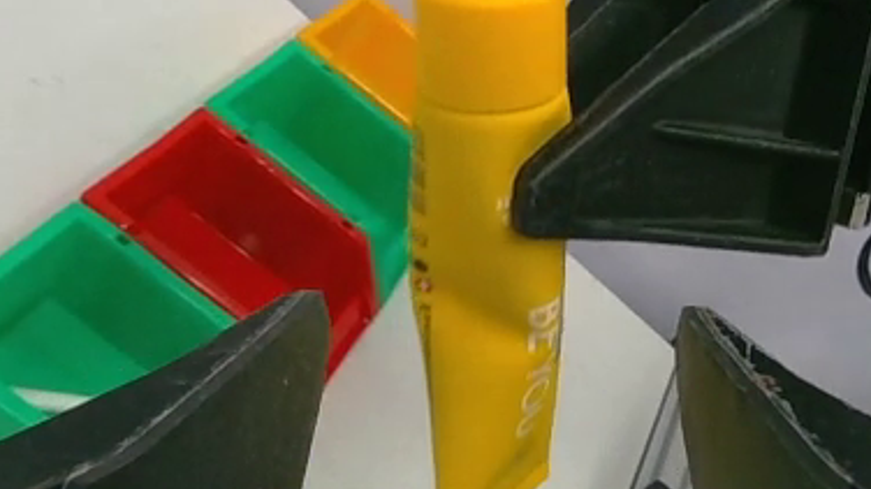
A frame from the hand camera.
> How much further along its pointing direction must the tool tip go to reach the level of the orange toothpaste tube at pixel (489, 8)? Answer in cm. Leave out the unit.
4.8
